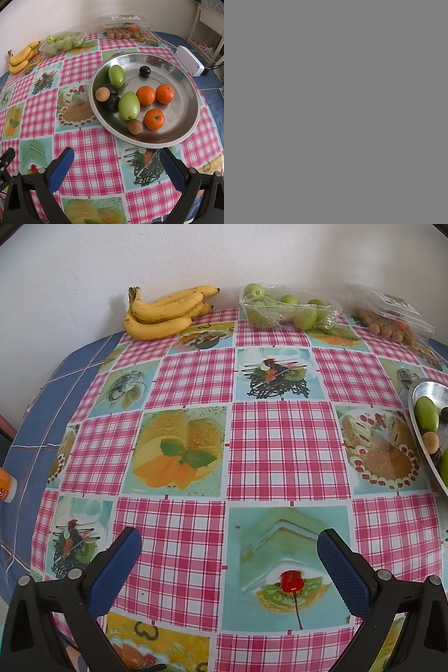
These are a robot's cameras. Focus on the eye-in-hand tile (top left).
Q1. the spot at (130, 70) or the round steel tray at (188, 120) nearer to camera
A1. the round steel tray at (188, 120)

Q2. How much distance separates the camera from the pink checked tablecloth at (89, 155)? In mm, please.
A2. approx. 169 millimeters

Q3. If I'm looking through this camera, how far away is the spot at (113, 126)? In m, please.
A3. approx. 0.170 meters

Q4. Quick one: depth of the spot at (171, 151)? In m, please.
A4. approx. 0.159 meters

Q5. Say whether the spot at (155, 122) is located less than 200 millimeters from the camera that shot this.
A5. yep

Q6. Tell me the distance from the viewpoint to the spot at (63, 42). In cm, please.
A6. approx. 28.1 centimeters

